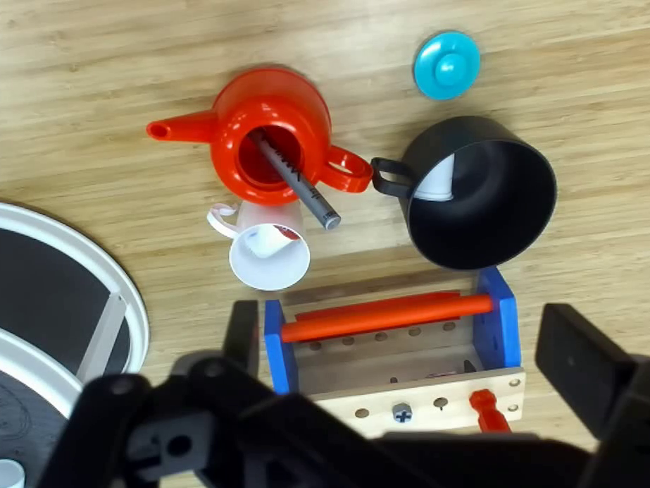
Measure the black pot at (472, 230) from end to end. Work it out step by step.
Real span ≈ 14.2 cm
Opposite edges: (434, 125), (508, 259)
Span in the image = √((508 − 434)² + (259 − 125)²) = 153 px
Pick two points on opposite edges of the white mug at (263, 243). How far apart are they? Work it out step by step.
Real span ≈ 6.9 cm
Opposite edges: (229, 251), (302, 235)
Span in the image = √((302 − 229)² + (251 − 235)²) = 75 px
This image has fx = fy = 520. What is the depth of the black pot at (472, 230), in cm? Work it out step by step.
Depth = focal length × real span ÷ span in the image = 520 × 14.2 ÷ 153 = 48.3 cm
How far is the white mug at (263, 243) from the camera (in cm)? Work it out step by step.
Depth = focal length × real span ÷ span in the image = 520 × 6.9 ÷ 75 = 47.8 cm
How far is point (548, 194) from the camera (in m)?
0.435
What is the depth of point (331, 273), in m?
0.596
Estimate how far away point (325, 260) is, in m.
0.584
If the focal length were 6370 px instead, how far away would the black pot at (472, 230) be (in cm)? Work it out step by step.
Depth = focal length × real span ÷ span in the image = 6370 × 14.2 ÷ 153 = 591.2 cm
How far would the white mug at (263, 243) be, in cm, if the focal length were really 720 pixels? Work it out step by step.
Depth = focal length × real span ÷ span in the image = 720 × 6.9 ÷ 75 = 66.2 cm
